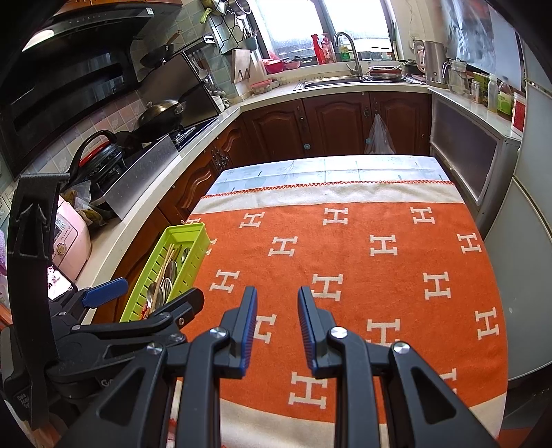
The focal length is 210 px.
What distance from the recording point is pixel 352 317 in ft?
0.840

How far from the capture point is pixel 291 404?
0.647ft

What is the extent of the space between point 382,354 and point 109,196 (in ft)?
1.987

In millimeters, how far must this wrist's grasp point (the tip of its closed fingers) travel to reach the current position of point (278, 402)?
184

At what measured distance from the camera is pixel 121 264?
416 millimetres

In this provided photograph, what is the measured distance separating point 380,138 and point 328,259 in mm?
998

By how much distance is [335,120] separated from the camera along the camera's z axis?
100.0cm

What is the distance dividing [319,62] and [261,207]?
1.455 m

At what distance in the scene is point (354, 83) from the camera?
86.4 cm

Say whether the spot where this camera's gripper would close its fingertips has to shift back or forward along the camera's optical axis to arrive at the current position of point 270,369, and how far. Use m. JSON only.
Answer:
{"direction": "forward", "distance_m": 0.108}

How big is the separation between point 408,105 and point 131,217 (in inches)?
52.23

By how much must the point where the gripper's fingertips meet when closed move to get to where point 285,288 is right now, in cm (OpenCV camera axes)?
(1.3, 4.2, 18.7)

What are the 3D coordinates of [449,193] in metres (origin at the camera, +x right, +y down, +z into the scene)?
(0.378, -0.095, 0.339)

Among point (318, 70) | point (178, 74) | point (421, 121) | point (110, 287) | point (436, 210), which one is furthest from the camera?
point (318, 70)

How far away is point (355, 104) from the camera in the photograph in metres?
0.904

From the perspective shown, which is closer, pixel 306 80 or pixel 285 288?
pixel 285 288

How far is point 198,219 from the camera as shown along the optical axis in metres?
0.508

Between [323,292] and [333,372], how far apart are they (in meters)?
0.236

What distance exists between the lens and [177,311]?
11.4 centimetres

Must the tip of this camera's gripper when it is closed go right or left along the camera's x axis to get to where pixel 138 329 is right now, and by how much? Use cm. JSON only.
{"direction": "left", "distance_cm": 7.2}

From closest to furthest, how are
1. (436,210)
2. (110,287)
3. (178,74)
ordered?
(110,287), (436,210), (178,74)

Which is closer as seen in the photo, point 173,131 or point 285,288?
point 285,288

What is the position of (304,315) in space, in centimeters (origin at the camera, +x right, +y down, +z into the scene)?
(1.3, 3.7, 9.6)

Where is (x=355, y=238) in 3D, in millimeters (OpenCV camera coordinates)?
(133, 3, 341)

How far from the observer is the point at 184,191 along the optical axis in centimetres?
66.8

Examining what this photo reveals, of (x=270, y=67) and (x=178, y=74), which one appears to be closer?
(x=178, y=74)

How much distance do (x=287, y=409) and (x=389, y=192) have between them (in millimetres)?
425
